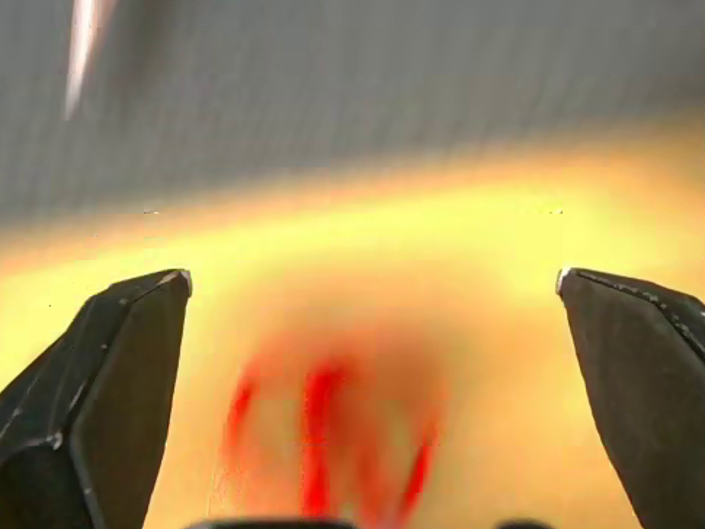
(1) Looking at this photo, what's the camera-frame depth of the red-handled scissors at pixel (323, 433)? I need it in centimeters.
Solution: Depth: 25.3 centimeters.
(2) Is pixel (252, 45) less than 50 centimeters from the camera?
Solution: Yes
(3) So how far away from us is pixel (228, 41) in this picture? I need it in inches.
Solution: Maybe 10.2 inches.
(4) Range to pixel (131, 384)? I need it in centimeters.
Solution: Roughly 7.5 centimeters from the viewpoint.
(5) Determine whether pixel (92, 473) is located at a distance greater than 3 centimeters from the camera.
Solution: Yes
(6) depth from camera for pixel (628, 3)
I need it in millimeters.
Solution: About 314 millimeters.
